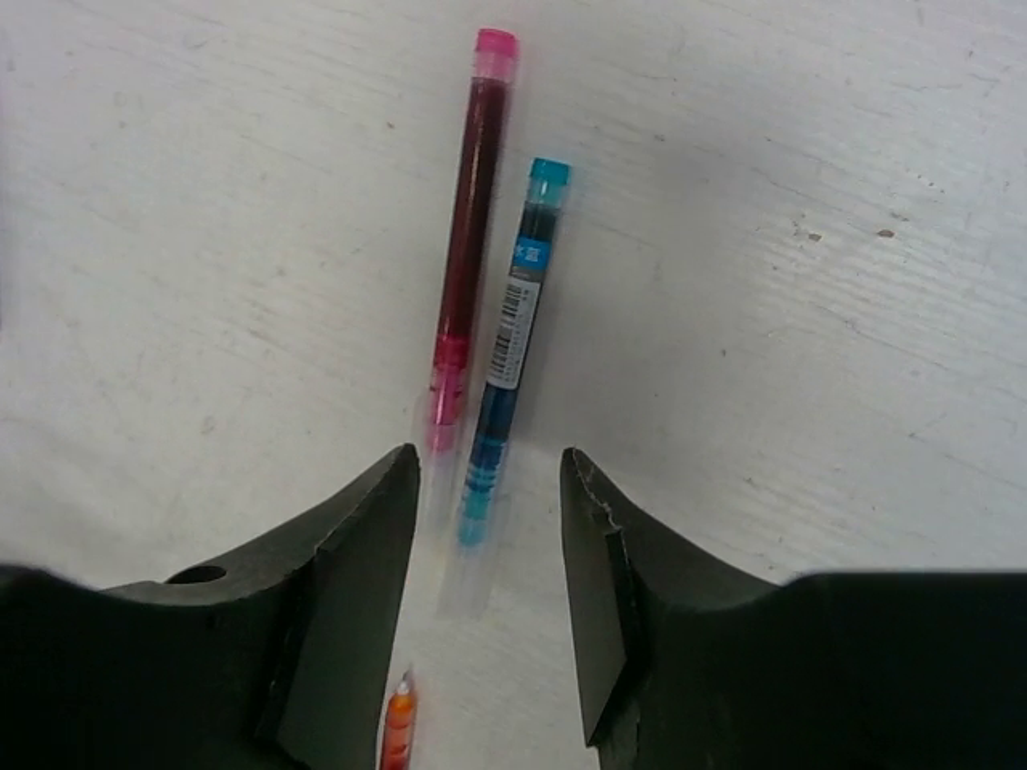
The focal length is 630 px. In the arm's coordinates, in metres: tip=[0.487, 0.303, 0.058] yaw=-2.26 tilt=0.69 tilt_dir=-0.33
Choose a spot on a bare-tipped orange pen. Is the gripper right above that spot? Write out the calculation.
Bare-tipped orange pen: at (401, 713)
Spot straight below the gripper: (526, 423)
Gap right in the image ≈ -0.044 m
Gap up in the image ≈ -0.112 m
Image right, in the arm's axes = (cos(yaw), sin(yaw)) = (cos(-2.26), sin(-2.26)) = (-0.636, -0.772)
Image up, in the arm's axes = (-sin(yaw), cos(yaw)) = (0.772, -0.636)
Move = gap right * image right + gap up * image up = -0.044 * (-0.636, -0.772) + (-0.112) * (0.772, -0.636) = (-0.058, 0.105) m
Goal = tip + move = (0.487, 0.303) + (-0.058, 0.105) = (0.429, 0.408) m
Distance to move = sqrt((-0.058)^2 + 0.105^2) = 0.120 m
Lined up (within 0.02 m)? 0.120 >= 0.02, so no
